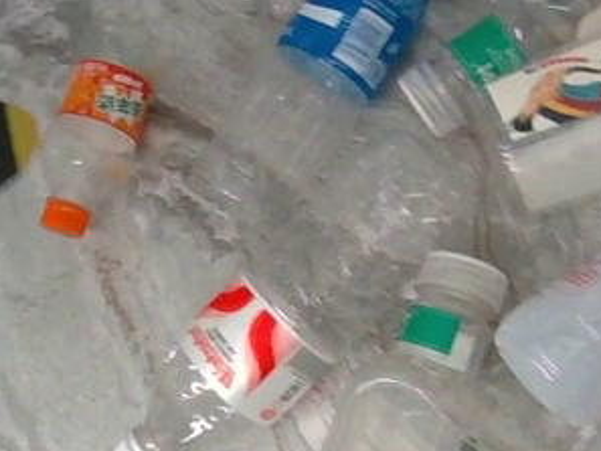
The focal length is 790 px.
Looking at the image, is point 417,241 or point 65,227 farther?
point 65,227

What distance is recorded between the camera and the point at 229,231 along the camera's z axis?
0.49 metres

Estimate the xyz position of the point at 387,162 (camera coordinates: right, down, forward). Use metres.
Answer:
(0.049, -0.036, 0.460)

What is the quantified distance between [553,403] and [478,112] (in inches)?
5.55

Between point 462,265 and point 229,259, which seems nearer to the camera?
point 462,265

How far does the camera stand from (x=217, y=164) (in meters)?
0.51

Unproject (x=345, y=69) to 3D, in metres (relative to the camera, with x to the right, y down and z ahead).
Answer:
(0.024, -0.085, 0.439)

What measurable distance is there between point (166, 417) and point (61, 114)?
0.736 ft

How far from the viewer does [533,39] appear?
45.1 centimetres

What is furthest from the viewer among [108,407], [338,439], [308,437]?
[108,407]

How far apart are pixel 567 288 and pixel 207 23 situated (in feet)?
1.11

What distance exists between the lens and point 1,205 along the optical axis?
59.0 cm

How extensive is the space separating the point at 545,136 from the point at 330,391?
0.17m

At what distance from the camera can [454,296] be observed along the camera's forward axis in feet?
1.21

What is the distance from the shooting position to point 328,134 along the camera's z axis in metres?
0.48

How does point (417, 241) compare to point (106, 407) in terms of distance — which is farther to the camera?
point (106, 407)

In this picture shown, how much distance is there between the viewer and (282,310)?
0.38 m

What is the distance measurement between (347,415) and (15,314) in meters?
0.29

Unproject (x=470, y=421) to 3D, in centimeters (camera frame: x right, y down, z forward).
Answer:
(7.3, 8.5, 35.0)

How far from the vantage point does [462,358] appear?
360 mm

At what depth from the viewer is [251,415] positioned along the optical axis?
1.289 feet

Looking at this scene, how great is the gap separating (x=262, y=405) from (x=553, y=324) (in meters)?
0.14

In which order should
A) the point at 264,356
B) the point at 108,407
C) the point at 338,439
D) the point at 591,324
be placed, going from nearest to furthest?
the point at 591,324
the point at 338,439
the point at 264,356
the point at 108,407
